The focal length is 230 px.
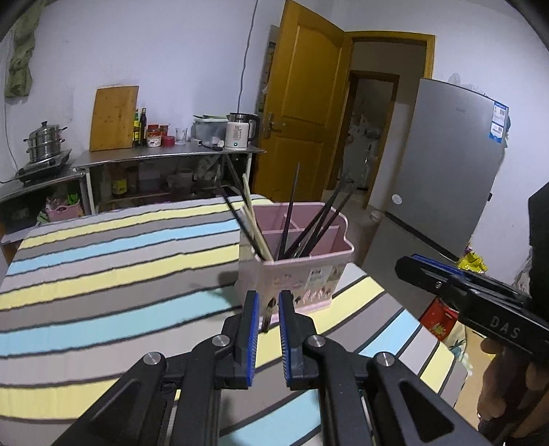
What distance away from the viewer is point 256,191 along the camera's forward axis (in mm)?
1689

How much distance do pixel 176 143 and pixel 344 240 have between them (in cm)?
145.5

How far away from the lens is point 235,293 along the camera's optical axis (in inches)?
13.37

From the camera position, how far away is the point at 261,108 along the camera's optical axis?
5.720 ft

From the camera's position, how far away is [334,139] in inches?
77.55

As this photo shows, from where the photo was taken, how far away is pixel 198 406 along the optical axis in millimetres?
44

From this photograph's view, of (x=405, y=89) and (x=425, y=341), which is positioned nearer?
(x=425, y=341)

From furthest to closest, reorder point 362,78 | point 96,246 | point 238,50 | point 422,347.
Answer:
point 362,78 > point 238,50 > point 96,246 > point 422,347

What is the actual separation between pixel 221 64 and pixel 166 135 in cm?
69.8

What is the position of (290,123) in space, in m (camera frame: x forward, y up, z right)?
(1.585, 0.756, 0.123)

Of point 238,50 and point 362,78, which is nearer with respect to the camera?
point 238,50

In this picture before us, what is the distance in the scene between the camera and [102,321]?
22.6 centimetres

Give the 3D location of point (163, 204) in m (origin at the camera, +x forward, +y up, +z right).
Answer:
(0.561, 0.054, -0.303)

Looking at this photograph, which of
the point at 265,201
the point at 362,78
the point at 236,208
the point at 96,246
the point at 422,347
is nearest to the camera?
the point at 422,347

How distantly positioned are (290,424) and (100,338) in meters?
0.26

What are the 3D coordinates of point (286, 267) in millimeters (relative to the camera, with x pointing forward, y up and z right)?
(258, -52, 15)

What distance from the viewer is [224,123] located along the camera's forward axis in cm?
139.1

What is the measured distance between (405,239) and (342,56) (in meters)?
1.66

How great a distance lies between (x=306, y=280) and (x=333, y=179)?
133.67 inches

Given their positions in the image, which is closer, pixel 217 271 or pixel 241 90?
pixel 217 271

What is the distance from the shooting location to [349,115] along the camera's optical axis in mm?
3173

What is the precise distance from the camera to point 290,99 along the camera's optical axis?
147.8 centimetres

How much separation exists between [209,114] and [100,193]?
0.98 metres
